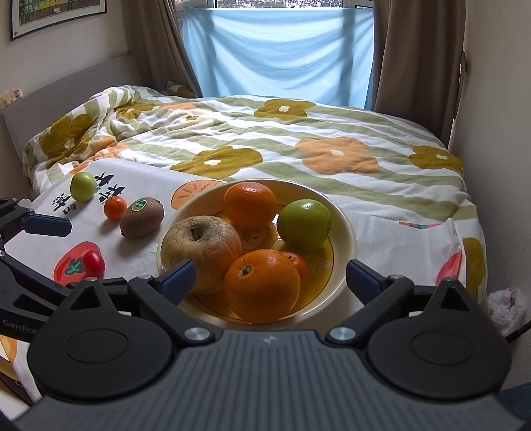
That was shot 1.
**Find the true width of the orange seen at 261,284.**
Approximately 5.4 cm.

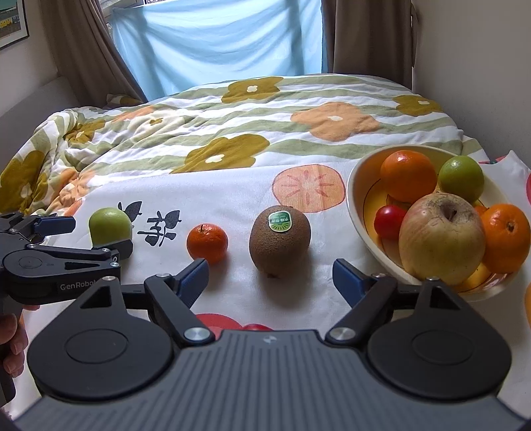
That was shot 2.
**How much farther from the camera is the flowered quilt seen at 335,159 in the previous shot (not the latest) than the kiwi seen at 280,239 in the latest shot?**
58.8 cm.

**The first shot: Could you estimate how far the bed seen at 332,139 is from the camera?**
Approximately 88.2 cm.

